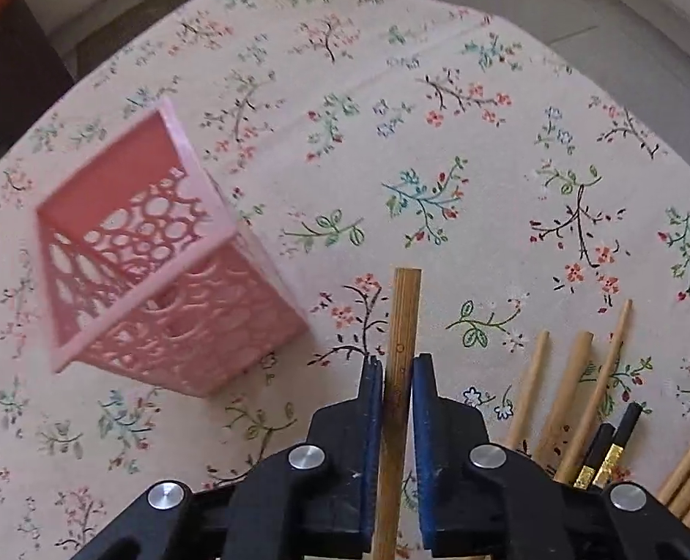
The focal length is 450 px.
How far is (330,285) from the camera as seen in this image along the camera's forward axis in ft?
0.738

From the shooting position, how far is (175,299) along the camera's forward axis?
13.5cm

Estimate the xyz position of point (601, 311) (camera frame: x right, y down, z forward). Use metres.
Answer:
(0.122, 0.016, 0.192)

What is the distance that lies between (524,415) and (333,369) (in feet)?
0.294

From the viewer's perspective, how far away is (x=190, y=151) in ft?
0.462

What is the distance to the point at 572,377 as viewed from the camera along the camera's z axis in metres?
0.183

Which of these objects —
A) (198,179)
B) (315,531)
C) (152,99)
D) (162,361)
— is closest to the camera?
(315,531)

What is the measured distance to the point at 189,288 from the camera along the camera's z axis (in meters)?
0.135

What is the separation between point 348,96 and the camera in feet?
0.889

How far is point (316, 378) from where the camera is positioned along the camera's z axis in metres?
0.210

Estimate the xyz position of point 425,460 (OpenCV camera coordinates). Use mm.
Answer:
(14, 34, 79)

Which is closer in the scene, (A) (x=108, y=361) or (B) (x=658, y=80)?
(A) (x=108, y=361)

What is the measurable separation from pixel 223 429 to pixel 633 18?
0.876m

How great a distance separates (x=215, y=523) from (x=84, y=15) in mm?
1144

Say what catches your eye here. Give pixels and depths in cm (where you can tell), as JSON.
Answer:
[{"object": "pink lattice holder", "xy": [159, 265]}, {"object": "floral tablecloth", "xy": [473, 132], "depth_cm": 24.2}]

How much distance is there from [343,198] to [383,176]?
2.5 centimetres

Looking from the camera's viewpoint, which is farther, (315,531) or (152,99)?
(152,99)

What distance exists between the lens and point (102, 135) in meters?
0.296
